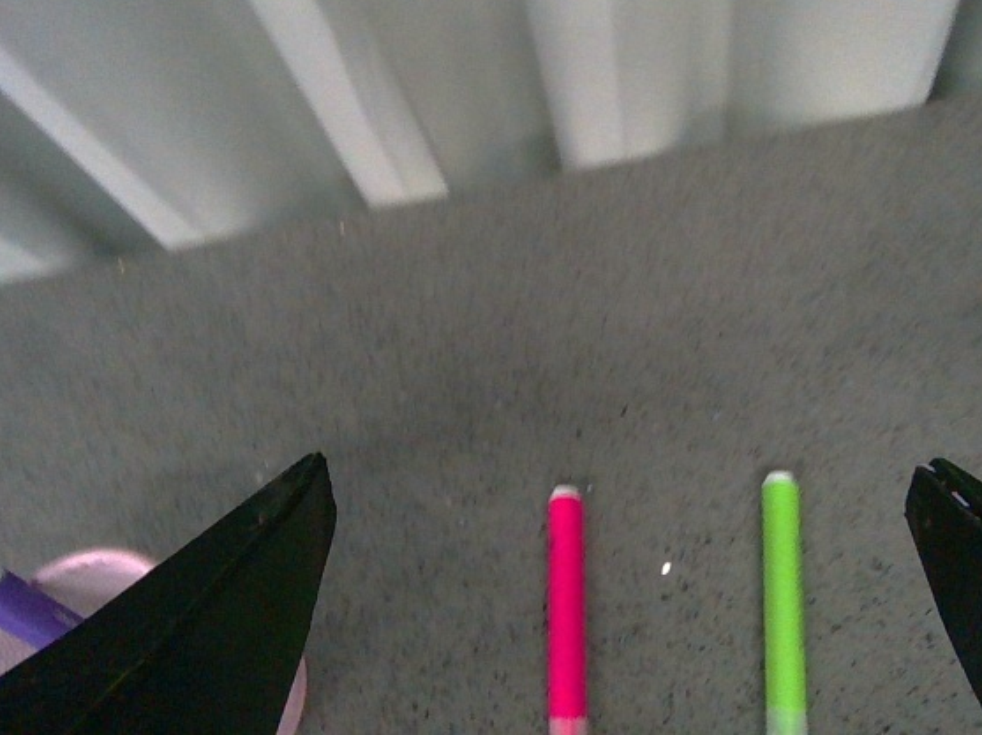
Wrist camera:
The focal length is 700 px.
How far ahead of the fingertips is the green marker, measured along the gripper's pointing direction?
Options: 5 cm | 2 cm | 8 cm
8 cm

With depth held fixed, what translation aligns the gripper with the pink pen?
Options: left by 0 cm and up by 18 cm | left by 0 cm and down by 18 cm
left by 0 cm and down by 18 cm

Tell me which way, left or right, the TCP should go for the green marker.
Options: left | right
right

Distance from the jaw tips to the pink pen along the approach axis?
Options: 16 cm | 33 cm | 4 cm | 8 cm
16 cm

